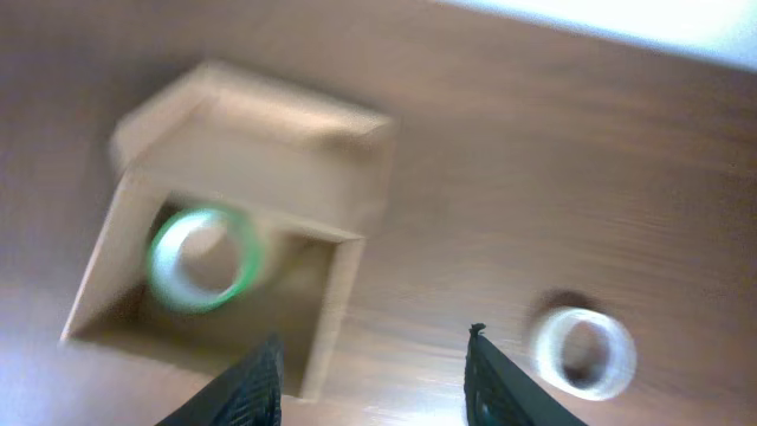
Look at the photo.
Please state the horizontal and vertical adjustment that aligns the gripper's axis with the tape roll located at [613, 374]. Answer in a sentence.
It's 26.3 centimetres to the right and 26.8 centimetres down.
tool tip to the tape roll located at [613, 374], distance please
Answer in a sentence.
I estimate 44.5 centimetres.
